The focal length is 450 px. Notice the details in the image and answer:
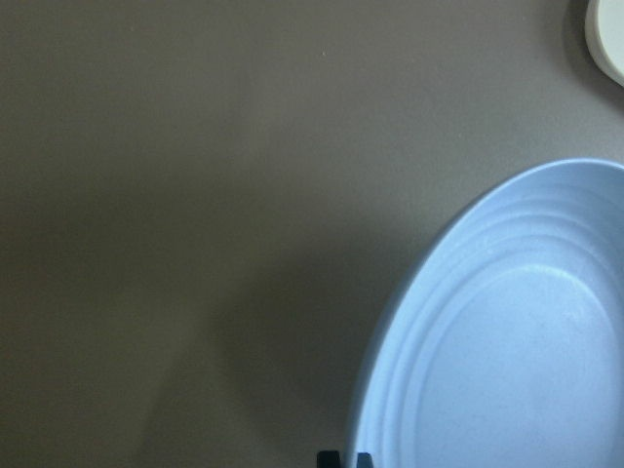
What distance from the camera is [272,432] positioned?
213 millimetres

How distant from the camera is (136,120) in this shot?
0.632 ft

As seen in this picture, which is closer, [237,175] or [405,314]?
[405,314]

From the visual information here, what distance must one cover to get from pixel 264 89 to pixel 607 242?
0.561 ft

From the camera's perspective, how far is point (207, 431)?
0.668 ft

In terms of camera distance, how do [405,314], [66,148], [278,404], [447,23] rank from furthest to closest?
[447,23] → [278,404] → [66,148] → [405,314]

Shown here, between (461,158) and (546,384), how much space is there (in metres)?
0.12

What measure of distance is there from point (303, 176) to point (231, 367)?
94 mm

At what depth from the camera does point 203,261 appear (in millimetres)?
202

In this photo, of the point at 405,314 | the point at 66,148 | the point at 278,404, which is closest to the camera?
the point at 405,314

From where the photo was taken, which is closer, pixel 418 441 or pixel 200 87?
pixel 418 441

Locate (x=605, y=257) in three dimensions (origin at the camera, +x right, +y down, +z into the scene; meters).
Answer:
(0.135, 0.010, 0.208)

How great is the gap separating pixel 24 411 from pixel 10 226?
0.07 m

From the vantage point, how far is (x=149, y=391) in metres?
0.20

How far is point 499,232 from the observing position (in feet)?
0.60

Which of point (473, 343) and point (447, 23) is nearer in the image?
point (473, 343)

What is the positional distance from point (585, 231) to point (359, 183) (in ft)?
0.34

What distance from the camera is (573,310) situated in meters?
0.21

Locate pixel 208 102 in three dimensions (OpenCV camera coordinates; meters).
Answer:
(-0.046, -0.059, 0.202)

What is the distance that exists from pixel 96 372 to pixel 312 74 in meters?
0.16

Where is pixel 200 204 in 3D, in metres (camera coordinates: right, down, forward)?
(-0.050, -0.014, 0.201)

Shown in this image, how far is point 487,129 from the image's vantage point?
250 millimetres

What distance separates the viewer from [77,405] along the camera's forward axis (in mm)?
187
